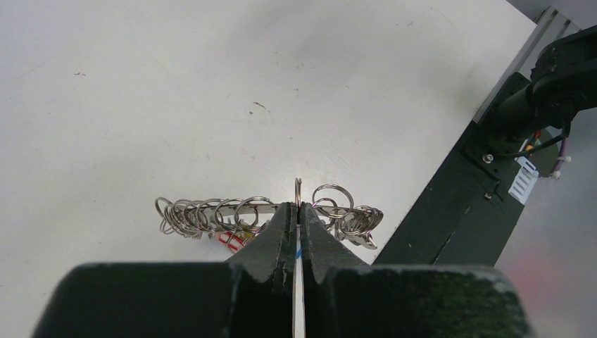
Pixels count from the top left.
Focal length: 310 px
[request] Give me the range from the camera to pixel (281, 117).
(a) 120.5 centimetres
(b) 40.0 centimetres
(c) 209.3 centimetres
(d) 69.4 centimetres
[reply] b
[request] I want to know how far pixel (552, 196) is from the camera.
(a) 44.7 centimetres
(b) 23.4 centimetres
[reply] a
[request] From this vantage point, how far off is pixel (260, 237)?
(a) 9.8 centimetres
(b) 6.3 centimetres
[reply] a
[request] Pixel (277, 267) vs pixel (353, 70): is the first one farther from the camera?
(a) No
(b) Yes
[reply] a
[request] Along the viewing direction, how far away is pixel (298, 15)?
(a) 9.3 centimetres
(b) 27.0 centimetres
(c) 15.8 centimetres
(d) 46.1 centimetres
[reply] d
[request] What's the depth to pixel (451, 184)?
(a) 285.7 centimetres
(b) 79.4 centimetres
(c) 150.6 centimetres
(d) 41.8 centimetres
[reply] d
